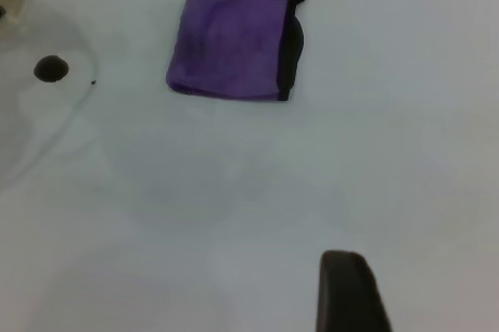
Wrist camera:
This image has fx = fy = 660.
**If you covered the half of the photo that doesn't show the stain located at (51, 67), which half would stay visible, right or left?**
Left

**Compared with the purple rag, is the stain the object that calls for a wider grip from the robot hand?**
No

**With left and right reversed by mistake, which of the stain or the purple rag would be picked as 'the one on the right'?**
The stain

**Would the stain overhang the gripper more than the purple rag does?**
No

